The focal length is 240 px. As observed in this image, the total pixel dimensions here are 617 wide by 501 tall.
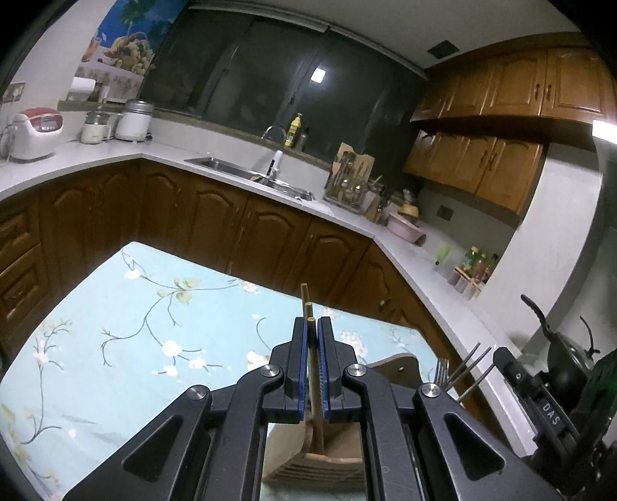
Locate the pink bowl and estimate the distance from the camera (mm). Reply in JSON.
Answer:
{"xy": [405, 231], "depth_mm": 1611}

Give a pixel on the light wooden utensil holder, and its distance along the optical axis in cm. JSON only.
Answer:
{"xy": [320, 459], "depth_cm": 13.1}

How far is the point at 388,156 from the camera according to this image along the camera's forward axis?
69.25 inches

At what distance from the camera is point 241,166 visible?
61.94 inches

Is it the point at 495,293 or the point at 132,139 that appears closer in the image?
the point at 495,293

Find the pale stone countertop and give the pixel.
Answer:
(401, 251)

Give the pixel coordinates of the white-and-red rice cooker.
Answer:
[35,133]

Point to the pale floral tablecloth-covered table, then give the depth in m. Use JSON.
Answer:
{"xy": [116, 347], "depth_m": 0.219}

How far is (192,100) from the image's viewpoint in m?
1.410

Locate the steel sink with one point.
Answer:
(247,173)

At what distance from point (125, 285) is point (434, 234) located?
1811 mm

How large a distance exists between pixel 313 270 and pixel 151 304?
1111mm

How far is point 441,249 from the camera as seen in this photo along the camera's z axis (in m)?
1.166

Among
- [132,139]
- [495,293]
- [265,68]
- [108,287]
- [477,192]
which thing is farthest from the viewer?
[265,68]

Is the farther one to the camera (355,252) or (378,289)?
(355,252)

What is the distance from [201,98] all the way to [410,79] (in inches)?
69.72

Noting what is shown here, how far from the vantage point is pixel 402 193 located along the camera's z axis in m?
1.893

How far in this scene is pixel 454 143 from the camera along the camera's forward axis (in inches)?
45.71

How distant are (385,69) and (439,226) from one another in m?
1.405

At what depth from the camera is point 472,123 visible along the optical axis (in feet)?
3.086

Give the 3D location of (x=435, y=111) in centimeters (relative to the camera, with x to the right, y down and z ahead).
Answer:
(85.6, -106.0, 123.8)

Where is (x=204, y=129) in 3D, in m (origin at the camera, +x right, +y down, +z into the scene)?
(-0.796, -0.998, 1.420)

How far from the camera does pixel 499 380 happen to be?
1.407 feet
